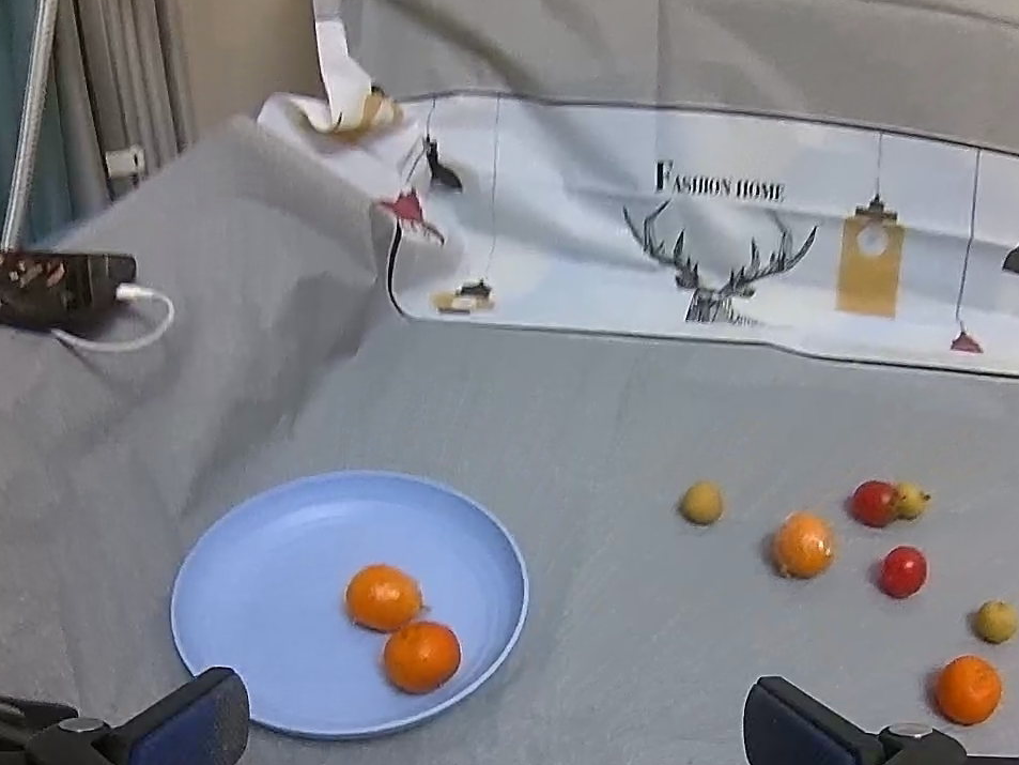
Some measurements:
far object the tangerine at pixel (425, 655) vs the yellow-green fruit at pixel (704, 505): The yellow-green fruit.
estimated width of the tangerine at pixel (425, 655): 3.9 centimeters.
the tangerine at pixel (425, 655) distance from the grey cloth at pixel (828, 3): 66.4 centimeters.
